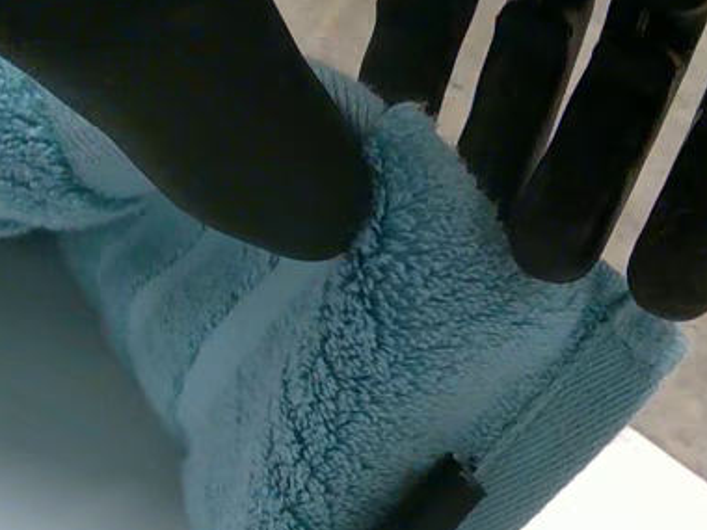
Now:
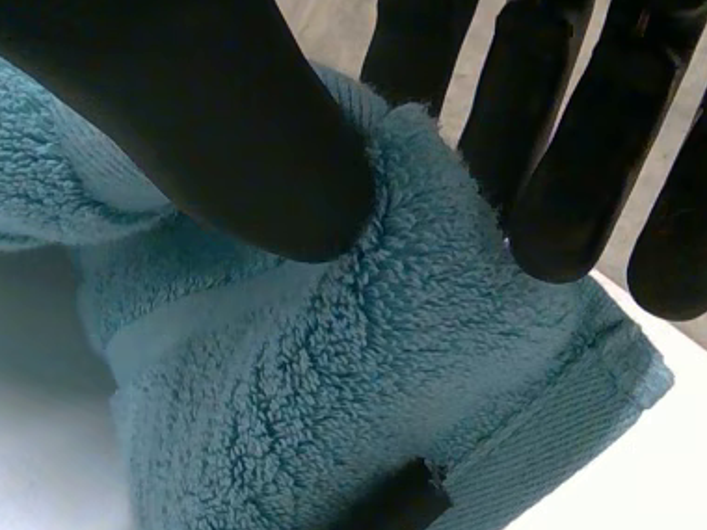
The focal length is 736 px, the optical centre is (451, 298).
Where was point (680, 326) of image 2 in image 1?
[638, 427]
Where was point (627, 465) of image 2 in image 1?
out of view
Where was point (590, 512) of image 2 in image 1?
out of view
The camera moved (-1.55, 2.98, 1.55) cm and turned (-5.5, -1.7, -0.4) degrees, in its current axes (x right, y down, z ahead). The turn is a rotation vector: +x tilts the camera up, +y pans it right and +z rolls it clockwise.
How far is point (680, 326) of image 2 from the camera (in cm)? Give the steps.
In image 1: (638, 427)
Lens distortion: small
Corrected for the turn = (638, 427) rotated by (5.5, 1.7, 0.4) degrees = (658, 357)
Shift in y = 357 - 326 = 31 px
Pixels from centre = 357 - 298 = 59 px
Depth = (focal length · move down - pixels from centre · move ahead) / shift = (736 · 2.98 - 59 · 1.55) / 31 = (2193.28 - 91.45) / 31 = 2101.83 / 31 = 67.8 cm
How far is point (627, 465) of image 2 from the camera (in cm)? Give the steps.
In image 1: out of view, so can't triangulate
Depth ≈ 40.3 cm
